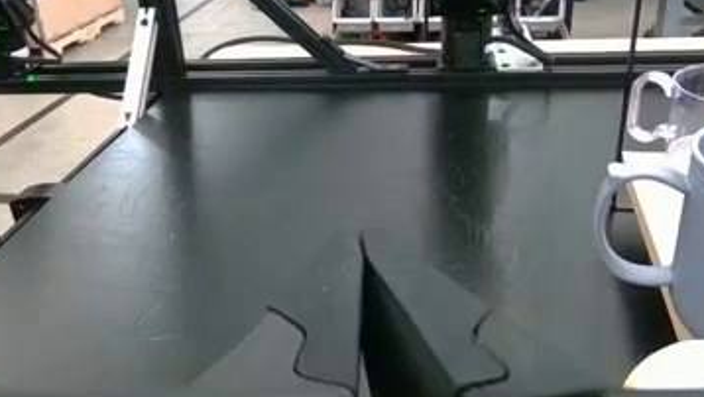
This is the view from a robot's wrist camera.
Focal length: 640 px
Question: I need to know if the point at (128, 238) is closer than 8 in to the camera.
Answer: No.

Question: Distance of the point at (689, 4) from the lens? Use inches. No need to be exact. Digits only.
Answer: 109

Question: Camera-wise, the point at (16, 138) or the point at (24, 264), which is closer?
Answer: point at (24, 264)

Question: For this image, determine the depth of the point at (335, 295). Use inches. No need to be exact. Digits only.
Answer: 3

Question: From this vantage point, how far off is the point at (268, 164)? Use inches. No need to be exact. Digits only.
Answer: 23

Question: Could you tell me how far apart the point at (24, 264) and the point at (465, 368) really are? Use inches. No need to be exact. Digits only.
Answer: 18

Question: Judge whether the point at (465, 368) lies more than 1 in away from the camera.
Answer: Yes.

